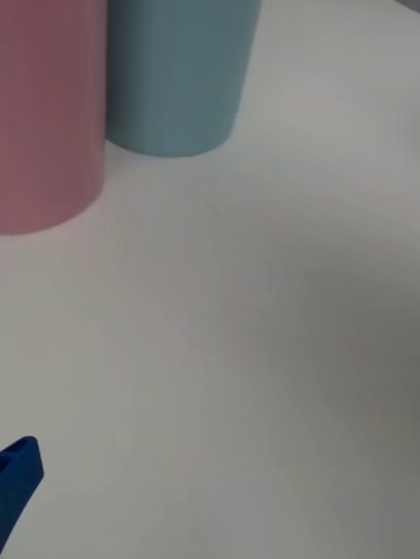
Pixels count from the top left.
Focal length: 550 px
What's the z-distance of the point at (47, 554) from the camera (centimeters)? Roughly is fine. Write numbers in words.
Answer:
Twenty-seven centimetres.
Locate the pink bin with one point. If something is missing from the image, reply 'missing'.
Answer:
(4, 56)
Where along the depth axis is the point at (139, 423), counting from the camera (centimeters)? Roughly is fine. Write numbers in words.
Answer:
Thirty-three centimetres.
Locate the blue bin with one point. If something is missing from the image, reply 'missing'.
Answer:
(187, 0)
